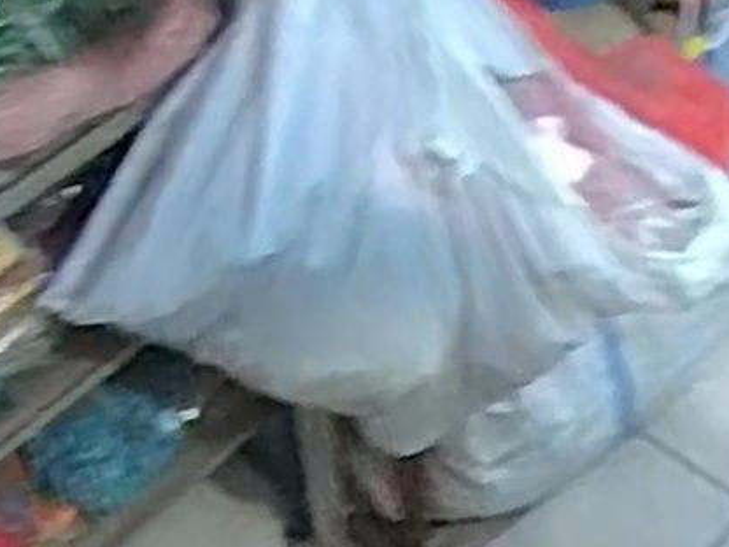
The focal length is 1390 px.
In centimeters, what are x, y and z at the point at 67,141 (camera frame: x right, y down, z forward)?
(-20.0, -8.9, 93.8)

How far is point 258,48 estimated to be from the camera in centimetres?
89.3

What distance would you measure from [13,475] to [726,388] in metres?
0.95

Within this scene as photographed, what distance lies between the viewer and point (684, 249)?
0.96m

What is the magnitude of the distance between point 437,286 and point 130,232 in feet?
0.71

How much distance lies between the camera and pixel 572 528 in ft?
5.74

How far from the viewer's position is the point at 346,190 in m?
0.94

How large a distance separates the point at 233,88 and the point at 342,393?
27.5cm

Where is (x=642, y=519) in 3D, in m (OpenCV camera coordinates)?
(0.338, 0.298, 1.719)

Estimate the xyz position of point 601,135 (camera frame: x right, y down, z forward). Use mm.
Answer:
(175, -101, 1020)

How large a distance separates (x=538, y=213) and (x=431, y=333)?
13.6 centimetres

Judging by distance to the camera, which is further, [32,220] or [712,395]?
[712,395]

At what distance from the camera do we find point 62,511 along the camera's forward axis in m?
1.24

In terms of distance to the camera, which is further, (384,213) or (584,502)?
(584,502)

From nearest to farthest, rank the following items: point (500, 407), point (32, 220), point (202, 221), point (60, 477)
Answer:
1. point (202, 221)
2. point (32, 220)
3. point (60, 477)
4. point (500, 407)

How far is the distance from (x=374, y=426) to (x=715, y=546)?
0.68 metres

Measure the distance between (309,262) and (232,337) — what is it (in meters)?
0.09

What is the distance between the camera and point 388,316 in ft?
3.31

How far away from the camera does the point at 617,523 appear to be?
1.73 m

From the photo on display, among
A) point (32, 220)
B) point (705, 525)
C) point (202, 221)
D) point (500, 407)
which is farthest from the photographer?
point (705, 525)

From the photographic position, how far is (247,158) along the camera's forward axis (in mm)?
915

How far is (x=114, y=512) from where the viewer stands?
1238mm

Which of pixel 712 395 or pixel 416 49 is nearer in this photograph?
pixel 416 49
